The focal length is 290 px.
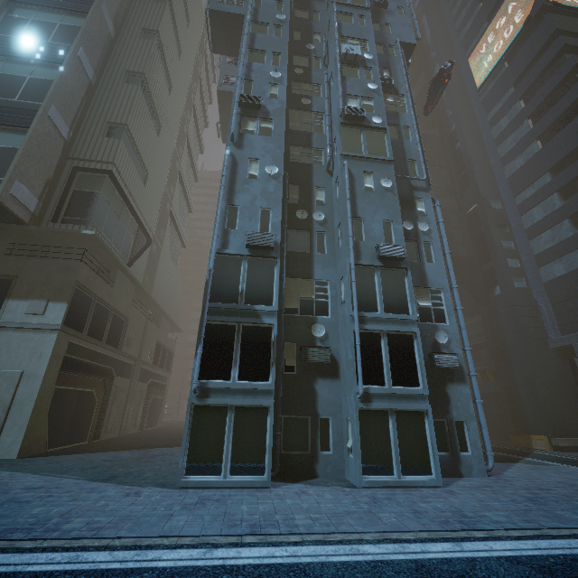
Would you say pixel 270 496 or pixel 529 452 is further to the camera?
pixel 529 452

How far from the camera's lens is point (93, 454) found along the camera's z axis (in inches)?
584

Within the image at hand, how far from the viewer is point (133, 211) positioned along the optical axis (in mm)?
24172

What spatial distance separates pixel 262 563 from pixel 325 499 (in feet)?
13.1

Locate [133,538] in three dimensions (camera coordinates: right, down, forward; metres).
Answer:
(-3.10, 4.96, 5.74)

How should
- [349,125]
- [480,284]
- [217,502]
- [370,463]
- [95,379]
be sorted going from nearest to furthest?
1. [217,502]
2. [370,463]
3. [349,125]
4. [95,379]
5. [480,284]

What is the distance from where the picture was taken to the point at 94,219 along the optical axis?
1928 centimetres

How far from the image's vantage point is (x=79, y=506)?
7387 mm

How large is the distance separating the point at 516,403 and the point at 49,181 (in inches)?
1511

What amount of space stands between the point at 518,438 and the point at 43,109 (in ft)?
134

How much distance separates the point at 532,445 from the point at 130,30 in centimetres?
4808

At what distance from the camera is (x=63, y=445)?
657 inches

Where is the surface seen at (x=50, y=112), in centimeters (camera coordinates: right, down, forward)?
(-1477, -1092, 1788)

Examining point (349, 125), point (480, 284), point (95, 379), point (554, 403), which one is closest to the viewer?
point (349, 125)

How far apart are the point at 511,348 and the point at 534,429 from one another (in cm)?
635

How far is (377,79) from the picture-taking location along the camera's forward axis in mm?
18500

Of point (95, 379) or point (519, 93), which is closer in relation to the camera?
point (95, 379)

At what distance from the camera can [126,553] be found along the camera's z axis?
17.2ft

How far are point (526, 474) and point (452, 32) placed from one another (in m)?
54.2

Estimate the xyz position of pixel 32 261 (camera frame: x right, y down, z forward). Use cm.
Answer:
(-1488, -159, 1673)

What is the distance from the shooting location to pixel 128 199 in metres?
22.7

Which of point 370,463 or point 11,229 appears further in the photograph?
point 11,229

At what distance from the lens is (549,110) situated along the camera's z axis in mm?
26328
